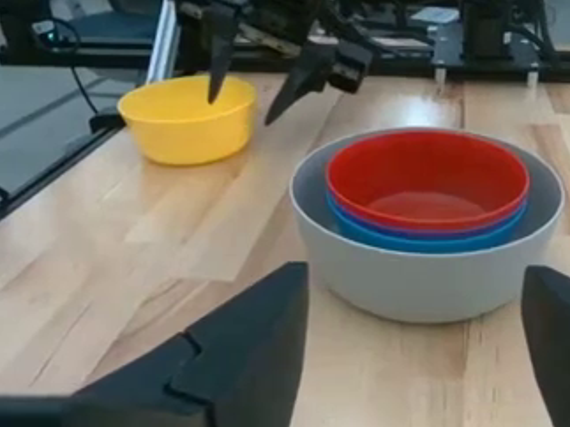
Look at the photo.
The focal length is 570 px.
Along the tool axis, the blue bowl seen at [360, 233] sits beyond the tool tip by 173 mm.
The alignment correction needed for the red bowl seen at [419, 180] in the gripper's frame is 20 mm to the right and 75 mm down.
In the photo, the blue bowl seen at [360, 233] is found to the left of the gripper.
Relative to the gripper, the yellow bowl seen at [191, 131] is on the left.
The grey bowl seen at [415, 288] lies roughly 176 mm from the fingertips.
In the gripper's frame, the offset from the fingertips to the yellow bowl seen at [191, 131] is 159 mm to the left, 65 mm down and 357 mm forward.
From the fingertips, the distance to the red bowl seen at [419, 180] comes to 277 mm.
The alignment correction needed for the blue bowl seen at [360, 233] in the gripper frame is 17 mm to the left and 71 mm down.
